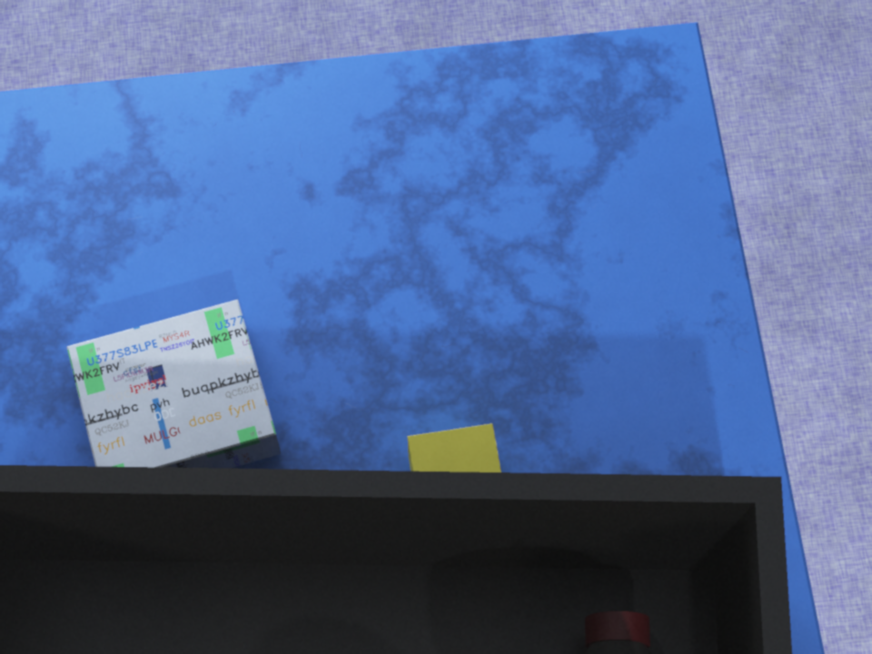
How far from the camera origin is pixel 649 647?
33.11 inches

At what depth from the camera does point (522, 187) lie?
0.937 m

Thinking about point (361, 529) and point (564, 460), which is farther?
point (564, 460)

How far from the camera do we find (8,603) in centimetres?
84.8

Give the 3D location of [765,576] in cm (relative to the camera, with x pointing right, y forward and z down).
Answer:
(13.8, 73.5, 10.5)

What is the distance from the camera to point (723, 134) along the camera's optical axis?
181.8 cm

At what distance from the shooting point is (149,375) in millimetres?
861

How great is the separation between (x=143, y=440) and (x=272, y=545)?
3.33 inches

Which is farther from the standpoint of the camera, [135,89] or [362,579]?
[135,89]

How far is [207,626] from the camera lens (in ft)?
2.769

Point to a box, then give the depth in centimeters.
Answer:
(175, 393), 85.8 centimeters

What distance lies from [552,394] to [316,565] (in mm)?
148

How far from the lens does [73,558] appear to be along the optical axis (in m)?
0.852

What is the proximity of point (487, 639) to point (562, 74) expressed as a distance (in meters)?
0.316

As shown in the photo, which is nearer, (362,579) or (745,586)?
(745,586)

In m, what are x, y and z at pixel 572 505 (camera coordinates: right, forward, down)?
(0.059, 0.755, 0.077)

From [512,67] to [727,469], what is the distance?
253mm

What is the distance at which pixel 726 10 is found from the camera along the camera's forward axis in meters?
1.874
